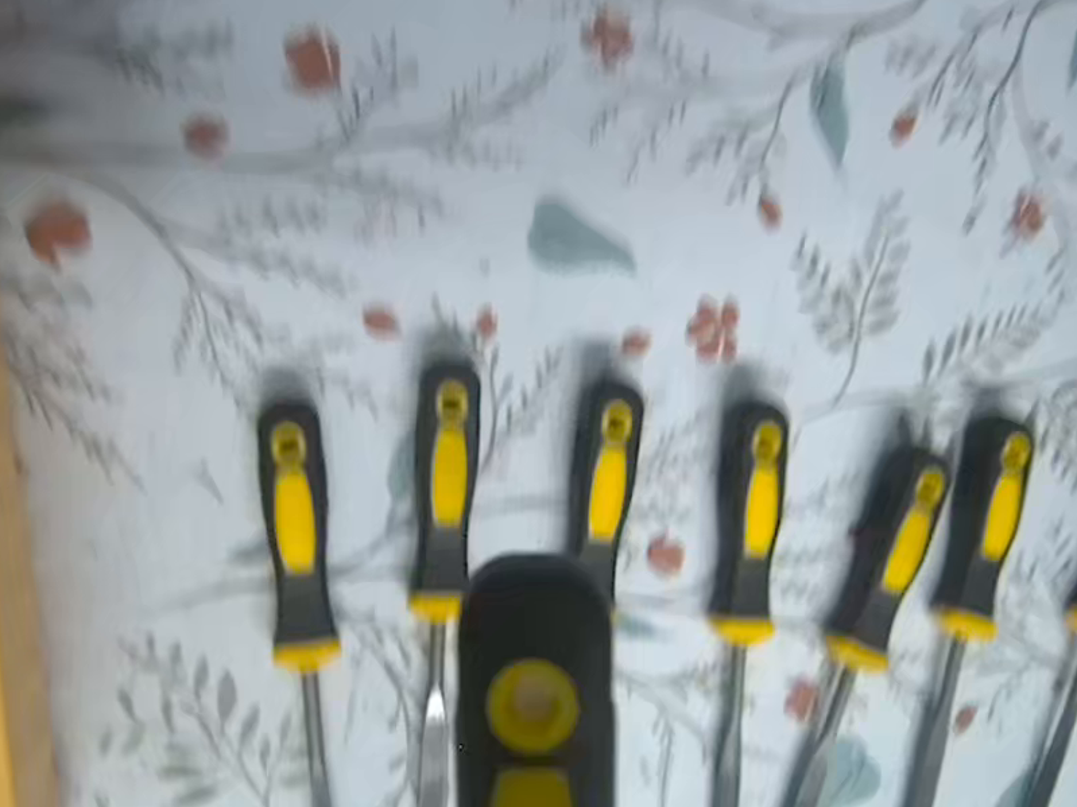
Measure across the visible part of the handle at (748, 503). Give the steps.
Actual size ≈ 6.1 cm
Edge pixels: (737, 645), (757, 401)
Apparent size = √((757 − 737)² + (645 − 401)²) = 245 px
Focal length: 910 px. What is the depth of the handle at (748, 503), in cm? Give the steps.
Distance from the camera = focal length × actual size / apparent size = 910 × 6.1 / 245 = 22.7 cm
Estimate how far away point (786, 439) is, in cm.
23.9
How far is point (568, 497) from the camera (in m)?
0.242
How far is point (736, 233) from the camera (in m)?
0.255
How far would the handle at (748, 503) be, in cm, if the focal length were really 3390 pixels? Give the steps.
Distance from the camera = focal length × actual size / apparent size = 3390 × 6.1 / 245 = 84.4 cm
